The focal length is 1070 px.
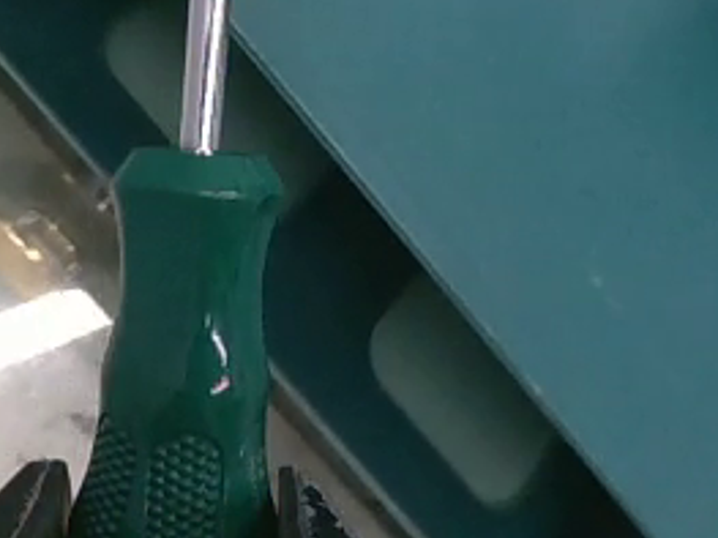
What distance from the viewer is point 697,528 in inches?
9.49

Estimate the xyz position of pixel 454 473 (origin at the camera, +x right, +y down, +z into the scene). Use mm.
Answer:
(26, 57, 301)

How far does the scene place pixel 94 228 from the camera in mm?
348

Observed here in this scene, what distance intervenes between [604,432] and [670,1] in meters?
0.118

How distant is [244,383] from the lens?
12.2cm

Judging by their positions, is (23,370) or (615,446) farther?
(23,370)

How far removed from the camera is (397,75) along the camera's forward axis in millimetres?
226

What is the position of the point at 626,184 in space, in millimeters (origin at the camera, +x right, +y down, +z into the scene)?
(61, -19, 257)

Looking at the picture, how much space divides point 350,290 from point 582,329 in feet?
0.256

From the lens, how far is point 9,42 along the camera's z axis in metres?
0.258

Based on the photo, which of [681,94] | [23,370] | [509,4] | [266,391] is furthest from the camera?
[23,370]

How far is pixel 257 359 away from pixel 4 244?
230 millimetres

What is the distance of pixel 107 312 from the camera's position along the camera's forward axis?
1.129ft

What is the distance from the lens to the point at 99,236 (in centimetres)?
34.9

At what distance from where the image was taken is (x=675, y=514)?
9.37 inches

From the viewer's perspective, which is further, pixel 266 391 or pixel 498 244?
pixel 498 244

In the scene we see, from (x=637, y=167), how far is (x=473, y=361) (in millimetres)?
81

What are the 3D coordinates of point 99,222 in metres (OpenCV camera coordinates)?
(-0.087, -0.016, 0.350)

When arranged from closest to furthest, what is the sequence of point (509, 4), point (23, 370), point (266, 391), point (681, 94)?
point (266, 391), point (509, 4), point (681, 94), point (23, 370)

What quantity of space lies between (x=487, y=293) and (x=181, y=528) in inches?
4.65

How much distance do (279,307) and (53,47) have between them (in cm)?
8.8

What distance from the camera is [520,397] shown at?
321mm

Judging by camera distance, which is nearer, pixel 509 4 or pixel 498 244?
pixel 498 244
